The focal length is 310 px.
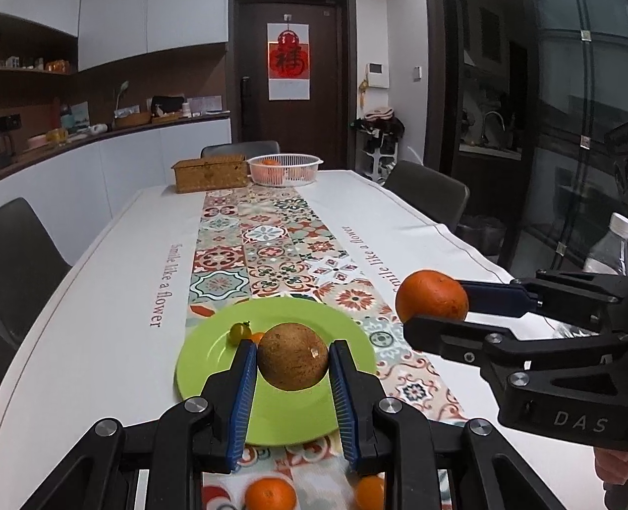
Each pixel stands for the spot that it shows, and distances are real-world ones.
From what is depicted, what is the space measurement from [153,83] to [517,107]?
3.258m

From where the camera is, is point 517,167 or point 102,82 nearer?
point 102,82

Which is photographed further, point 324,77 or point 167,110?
point 324,77

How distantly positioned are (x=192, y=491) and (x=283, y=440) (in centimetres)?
20.7

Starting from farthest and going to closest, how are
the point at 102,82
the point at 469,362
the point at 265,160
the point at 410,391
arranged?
the point at 102,82 → the point at 265,160 → the point at 410,391 → the point at 469,362

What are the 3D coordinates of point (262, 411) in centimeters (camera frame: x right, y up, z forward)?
(-4.7, -15.1, 26.3)

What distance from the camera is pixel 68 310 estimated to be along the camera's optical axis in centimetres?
38.0

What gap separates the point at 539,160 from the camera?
1.107 m

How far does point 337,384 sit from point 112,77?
2.366 meters

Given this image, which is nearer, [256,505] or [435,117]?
[256,505]

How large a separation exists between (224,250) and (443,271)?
0.417 m

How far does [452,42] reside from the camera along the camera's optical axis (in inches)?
57.66

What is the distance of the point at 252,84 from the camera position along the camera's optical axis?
2.037m

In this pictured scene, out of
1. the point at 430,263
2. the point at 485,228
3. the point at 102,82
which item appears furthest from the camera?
the point at 485,228

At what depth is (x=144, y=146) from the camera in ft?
5.275

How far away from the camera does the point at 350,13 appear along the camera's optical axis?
5.873ft

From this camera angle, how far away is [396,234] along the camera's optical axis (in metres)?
0.663

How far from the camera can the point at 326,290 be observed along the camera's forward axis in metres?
0.461

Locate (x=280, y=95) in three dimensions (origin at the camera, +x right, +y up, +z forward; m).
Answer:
(-0.238, 1.242, 2.135)

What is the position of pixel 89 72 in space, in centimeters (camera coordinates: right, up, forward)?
(-142.2, 123.7, 131.5)

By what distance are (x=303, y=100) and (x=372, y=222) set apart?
6.164ft

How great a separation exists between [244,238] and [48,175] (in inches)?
43.52

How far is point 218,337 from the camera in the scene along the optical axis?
1.119ft
